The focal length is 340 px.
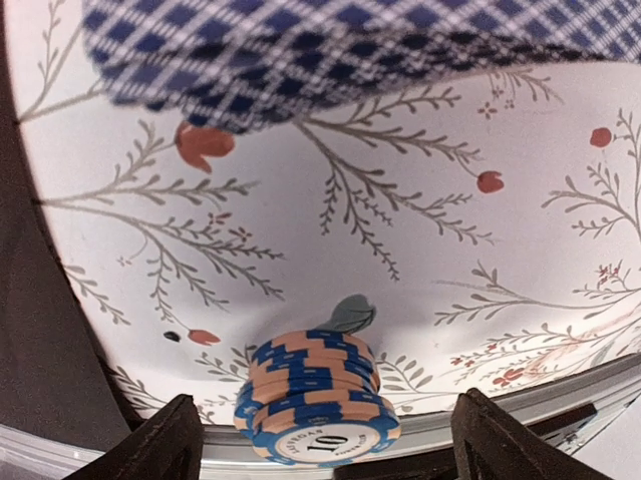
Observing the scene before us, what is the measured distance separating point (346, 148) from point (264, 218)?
2.2 cm

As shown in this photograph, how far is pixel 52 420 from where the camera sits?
11.1 centimetres

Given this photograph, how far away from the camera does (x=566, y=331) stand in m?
0.111

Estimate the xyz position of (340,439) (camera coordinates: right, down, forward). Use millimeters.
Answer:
(5, 52, 78)

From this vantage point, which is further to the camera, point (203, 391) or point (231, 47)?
point (203, 391)

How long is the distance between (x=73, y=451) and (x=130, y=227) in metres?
0.199

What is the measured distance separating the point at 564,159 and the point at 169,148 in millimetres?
89

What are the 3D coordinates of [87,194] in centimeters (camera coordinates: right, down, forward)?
(-5.1, -1.0, 6.3)

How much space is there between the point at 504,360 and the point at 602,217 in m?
0.066

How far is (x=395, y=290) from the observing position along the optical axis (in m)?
0.086

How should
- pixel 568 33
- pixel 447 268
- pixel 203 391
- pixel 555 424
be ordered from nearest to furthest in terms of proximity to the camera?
1. pixel 568 33
2. pixel 447 268
3. pixel 203 391
4. pixel 555 424

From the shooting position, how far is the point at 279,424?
7.1cm

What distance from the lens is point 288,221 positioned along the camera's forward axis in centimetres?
7.2

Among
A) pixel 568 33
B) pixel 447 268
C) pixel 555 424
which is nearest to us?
pixel 568 33

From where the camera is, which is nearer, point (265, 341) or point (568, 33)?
point (568, 33)

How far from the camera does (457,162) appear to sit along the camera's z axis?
67mm

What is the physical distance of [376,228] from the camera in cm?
7.5

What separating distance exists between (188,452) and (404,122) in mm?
106

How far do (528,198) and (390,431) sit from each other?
2.71 inches

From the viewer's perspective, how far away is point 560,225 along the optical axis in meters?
0.079

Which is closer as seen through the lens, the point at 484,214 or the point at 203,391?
the point at 484,214

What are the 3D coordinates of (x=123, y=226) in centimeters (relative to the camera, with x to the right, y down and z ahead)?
(-4.4, -0.3, 6.8)

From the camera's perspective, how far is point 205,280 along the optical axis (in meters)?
0.079
